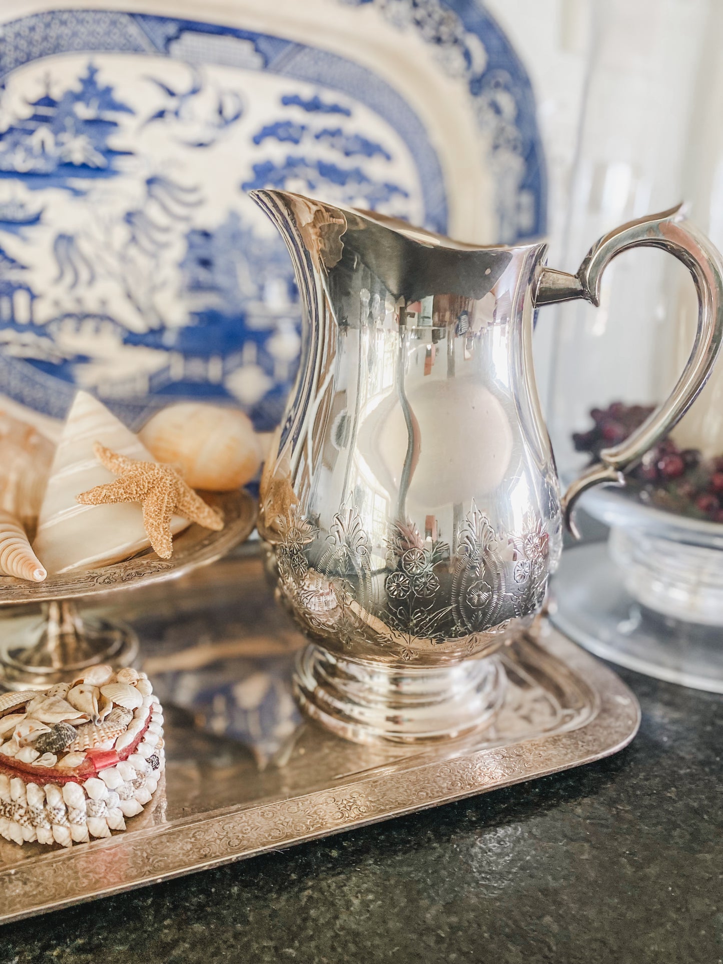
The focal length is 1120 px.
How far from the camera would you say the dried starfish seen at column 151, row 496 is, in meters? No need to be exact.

~0.43 m

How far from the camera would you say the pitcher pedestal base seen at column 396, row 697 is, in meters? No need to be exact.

~0.44 m

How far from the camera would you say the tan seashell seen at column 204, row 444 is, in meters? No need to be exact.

~0.49 m

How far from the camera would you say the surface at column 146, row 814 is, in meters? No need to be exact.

~0.39 m

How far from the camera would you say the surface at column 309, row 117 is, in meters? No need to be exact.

~0.56 m

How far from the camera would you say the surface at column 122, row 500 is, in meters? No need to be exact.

~0.43 m

